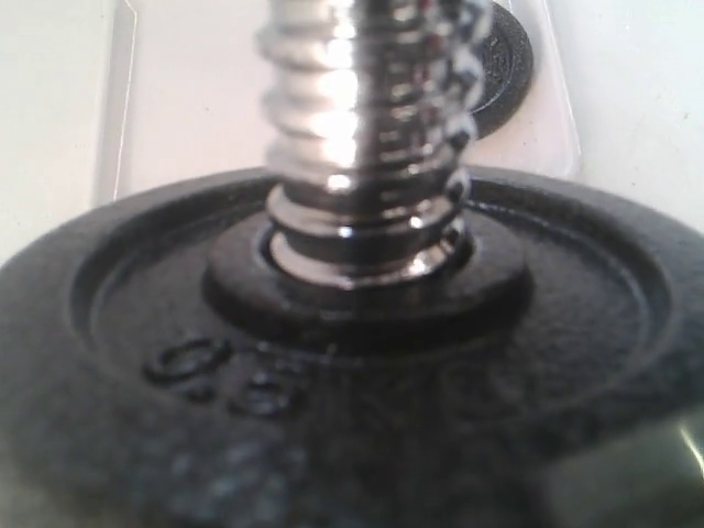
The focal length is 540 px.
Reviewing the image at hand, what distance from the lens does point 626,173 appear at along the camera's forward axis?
0.271 metres

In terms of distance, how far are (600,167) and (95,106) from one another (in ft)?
1.013

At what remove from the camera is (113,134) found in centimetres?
34.6

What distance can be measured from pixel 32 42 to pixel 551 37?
0.353 meters

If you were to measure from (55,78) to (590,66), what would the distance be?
342 mm

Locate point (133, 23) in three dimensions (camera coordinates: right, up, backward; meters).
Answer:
(-0.150, 0.150, -0.379)

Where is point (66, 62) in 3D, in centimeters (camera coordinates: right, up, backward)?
(-19.6, 12.3, -37.8)

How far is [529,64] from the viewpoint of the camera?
304 millimetres

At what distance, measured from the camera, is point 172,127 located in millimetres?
340

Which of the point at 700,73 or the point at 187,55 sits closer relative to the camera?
the point at 700,73

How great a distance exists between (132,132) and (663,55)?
1.018 feet

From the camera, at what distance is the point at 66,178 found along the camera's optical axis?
0.340 meters

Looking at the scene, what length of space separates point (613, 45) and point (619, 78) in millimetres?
22

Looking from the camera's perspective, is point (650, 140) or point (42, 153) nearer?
point (650, 140)

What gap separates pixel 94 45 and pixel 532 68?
0.292 metres

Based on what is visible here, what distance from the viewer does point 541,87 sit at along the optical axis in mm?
300

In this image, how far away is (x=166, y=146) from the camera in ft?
1.097

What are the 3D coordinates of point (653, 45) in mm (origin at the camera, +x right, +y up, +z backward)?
(164, 105, -295)

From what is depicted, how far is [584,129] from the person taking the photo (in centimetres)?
28.4

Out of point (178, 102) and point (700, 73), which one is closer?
point (700, 73)

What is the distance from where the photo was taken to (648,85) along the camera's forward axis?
0.287m
